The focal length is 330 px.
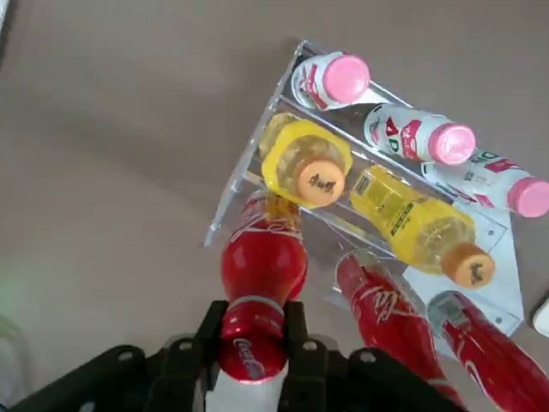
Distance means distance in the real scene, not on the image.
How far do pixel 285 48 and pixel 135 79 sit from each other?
214mm

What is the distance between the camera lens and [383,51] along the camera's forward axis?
466mm

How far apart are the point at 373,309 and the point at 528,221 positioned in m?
0.446

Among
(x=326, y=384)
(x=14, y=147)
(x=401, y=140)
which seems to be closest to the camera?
(x=326, y=384)

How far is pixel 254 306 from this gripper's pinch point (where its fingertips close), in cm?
2.8

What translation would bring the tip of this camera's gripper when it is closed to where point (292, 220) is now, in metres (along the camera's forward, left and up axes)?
(0.056, -0.018, 0.045)

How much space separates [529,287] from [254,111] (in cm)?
57.5

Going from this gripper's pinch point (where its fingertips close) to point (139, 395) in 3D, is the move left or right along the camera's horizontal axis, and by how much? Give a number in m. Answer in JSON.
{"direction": "left", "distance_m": 0.024}

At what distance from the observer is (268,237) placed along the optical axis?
18.1 centimetres

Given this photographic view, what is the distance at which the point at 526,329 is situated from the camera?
624mm

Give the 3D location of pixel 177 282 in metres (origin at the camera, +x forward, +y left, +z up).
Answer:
(0.567, 0.169, -0.123)

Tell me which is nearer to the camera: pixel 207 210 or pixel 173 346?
pixel 173 346

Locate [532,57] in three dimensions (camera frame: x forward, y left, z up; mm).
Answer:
(477, -370, 222)

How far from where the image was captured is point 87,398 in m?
0.087

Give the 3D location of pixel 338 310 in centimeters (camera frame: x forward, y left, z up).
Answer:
(59.7, -11.2, -17.9)

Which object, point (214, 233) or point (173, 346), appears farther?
point (214, 233)

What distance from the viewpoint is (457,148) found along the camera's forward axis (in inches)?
12.47

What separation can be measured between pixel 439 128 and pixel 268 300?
0.271 m

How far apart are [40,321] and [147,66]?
47.4 cm

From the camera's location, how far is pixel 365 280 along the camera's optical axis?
0.310 meters

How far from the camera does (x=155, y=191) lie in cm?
51.6

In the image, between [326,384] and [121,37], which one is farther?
[121,37]

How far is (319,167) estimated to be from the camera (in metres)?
0.203

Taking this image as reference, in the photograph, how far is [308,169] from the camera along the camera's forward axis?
203 mm

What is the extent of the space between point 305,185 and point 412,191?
15.4cm

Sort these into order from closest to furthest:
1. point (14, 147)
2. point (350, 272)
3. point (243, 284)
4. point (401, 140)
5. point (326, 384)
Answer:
point (326, 384) → point (243, 284) → point (350, 272) → point (401, 140) → point (14, 147)

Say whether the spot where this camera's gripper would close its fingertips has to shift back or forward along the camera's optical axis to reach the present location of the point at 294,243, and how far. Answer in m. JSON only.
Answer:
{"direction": "forward", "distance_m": 0.029}
